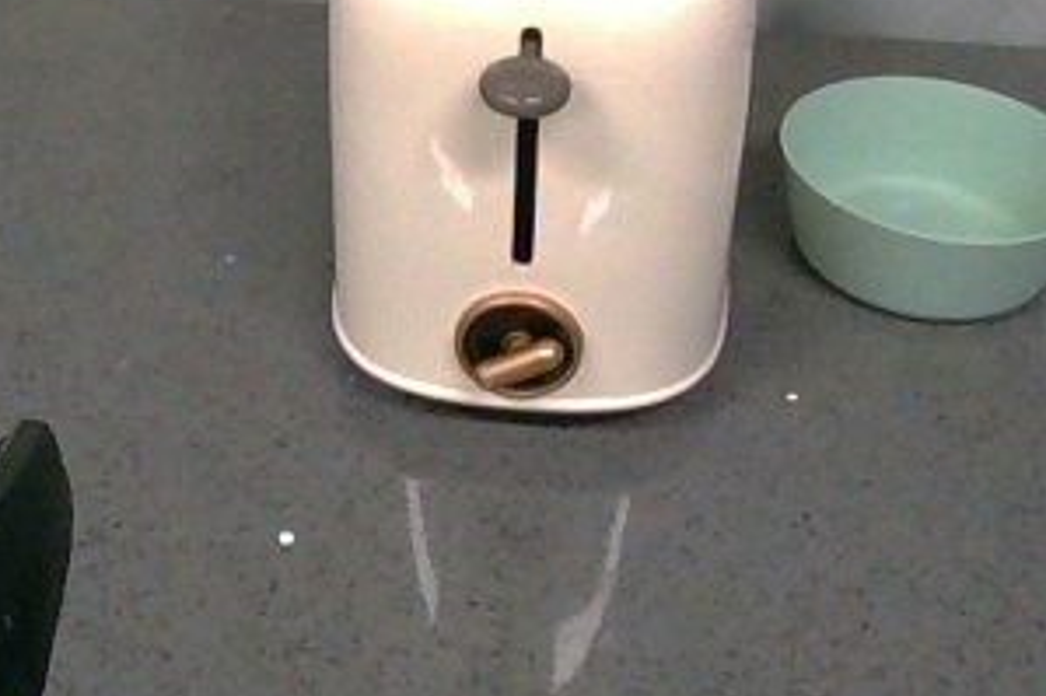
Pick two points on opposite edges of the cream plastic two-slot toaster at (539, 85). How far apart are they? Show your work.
Physical size: about 12.1 cm
Endpoints: (330, 85), (746, 85)
Size in the image = 746 - 330 = 416 px
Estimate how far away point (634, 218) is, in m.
0.403
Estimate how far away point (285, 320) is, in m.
0.506
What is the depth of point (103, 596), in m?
0.395
